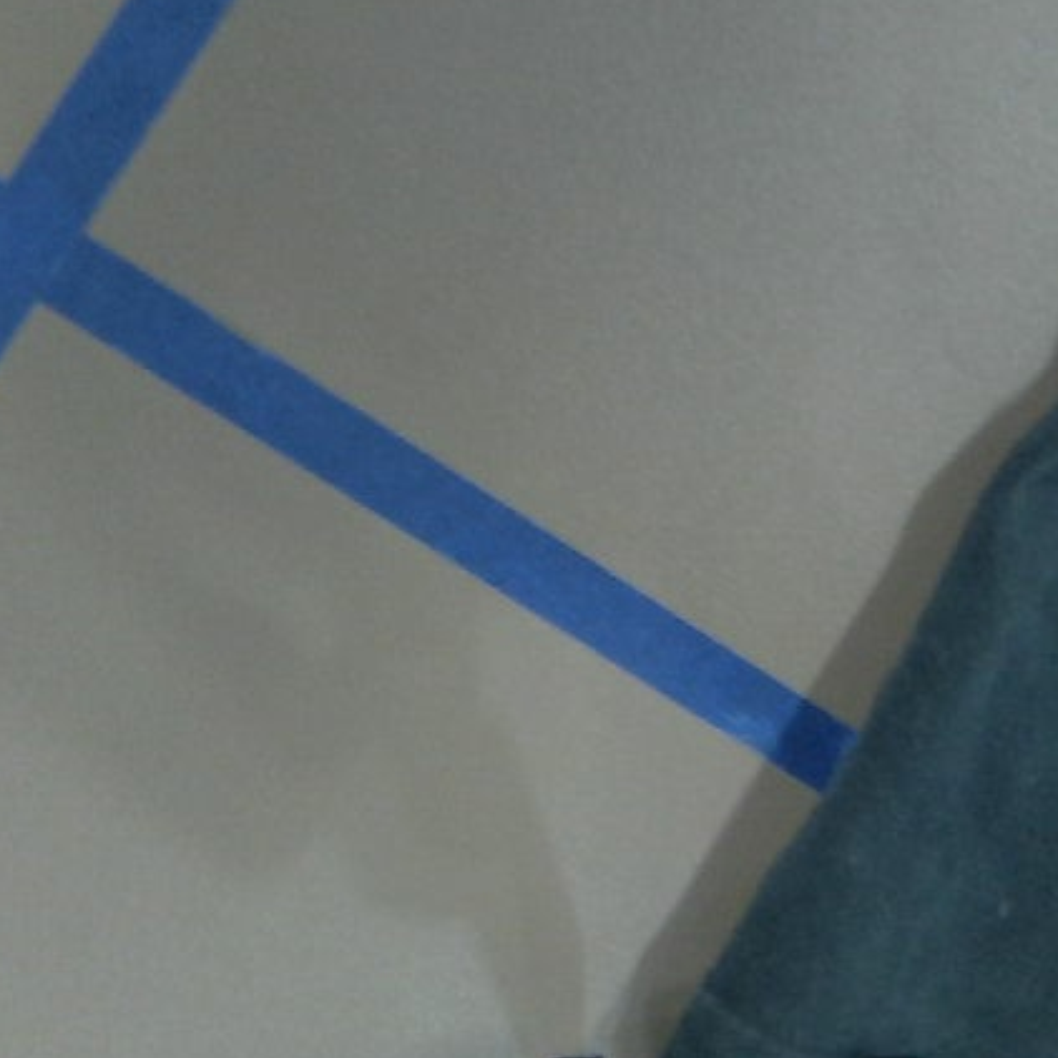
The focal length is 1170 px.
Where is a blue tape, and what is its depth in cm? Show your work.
Position in the image: (33, 219)
Edges: (5, 186), (78, 235)
Span in the image = sqrt((78 - 5)**2 + (235 - 186)**2) = 88 px
True span ~ 1.0 cm
Depth = focal length * true span / span in the image = 1170 * 1.0 / 88 = 13.3 cm
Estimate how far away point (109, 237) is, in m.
0.142
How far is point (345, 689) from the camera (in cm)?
15.2
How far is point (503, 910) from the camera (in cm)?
15.8
